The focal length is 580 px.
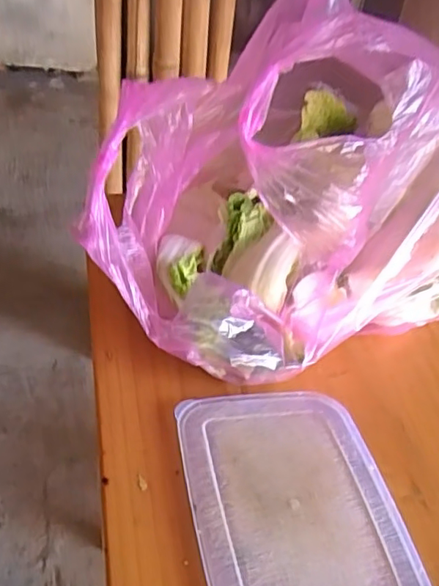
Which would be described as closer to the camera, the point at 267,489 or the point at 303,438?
the point at 267,489

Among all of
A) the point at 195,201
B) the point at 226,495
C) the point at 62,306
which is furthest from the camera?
the point at 62,306

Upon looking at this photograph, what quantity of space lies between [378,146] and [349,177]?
1.08 inches

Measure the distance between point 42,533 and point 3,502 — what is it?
0.122 meters

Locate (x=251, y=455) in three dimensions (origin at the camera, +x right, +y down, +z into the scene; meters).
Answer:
(0.023, 0.117, 0.404)

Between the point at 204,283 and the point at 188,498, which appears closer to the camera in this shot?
the point at 188,498

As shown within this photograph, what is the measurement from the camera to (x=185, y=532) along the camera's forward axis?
1.155 ft

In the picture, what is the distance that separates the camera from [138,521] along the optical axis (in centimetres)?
35.5

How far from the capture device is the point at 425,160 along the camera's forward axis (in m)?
0.477

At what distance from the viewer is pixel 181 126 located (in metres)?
0.516

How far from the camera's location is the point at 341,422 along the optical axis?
1.439 feet

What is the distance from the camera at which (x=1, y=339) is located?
5.071ft

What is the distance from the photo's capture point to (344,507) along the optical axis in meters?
0.379

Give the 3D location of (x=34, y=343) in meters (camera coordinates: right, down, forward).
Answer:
(-0.499, 0.139, 1.523)

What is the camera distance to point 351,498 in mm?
386

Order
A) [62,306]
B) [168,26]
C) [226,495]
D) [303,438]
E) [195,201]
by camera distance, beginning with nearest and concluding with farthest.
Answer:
[226,495]
[303,438]
[195,201]
[168,26]
[62,306]

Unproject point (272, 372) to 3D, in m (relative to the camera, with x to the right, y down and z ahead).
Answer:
(0.040, 0.062, 0.441)

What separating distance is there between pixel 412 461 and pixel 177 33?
3.121 ft

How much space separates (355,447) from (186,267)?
0.631ft

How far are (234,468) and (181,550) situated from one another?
0.235ft

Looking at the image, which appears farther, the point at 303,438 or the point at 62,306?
the point at 62,306

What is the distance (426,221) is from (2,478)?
1.080m

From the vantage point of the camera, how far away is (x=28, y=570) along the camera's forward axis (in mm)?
1046
